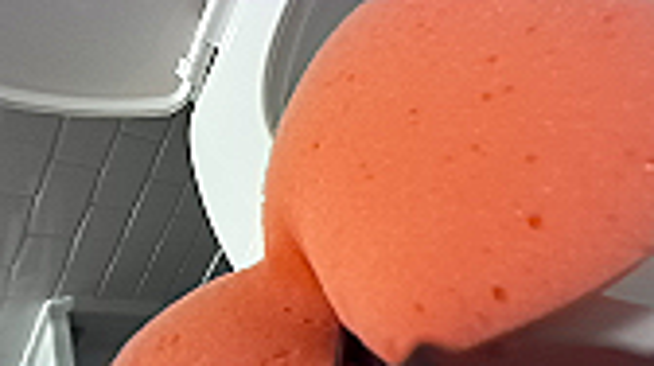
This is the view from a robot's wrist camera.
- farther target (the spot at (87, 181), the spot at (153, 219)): the spot at (153, 219)
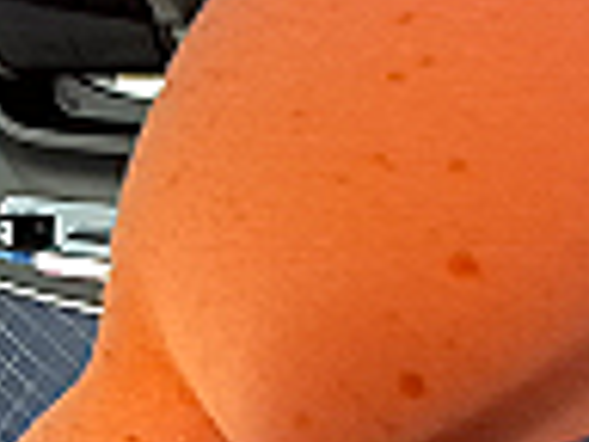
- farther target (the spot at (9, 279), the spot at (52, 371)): the spot at (52, 371)
